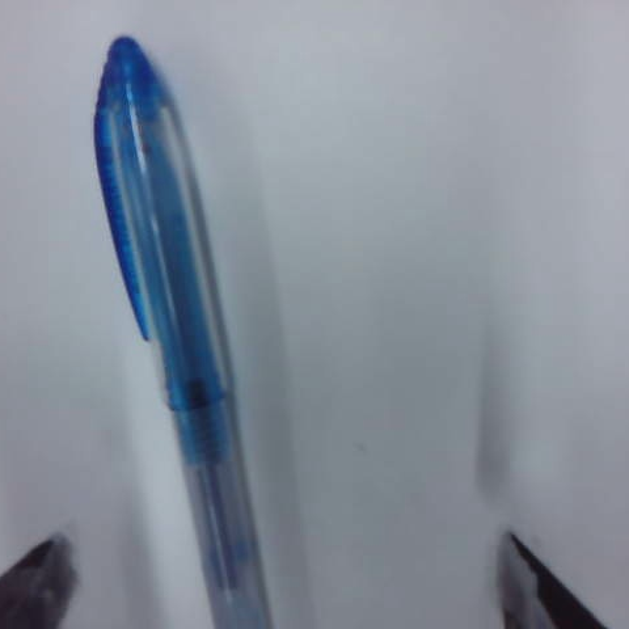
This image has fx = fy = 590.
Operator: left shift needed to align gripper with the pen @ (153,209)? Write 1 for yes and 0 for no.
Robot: 1
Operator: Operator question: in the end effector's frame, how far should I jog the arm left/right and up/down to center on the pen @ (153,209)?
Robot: Move 2.4 cm to the left and 4.1 cm up.
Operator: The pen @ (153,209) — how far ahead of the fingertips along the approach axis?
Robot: Close to 4.1 cm.
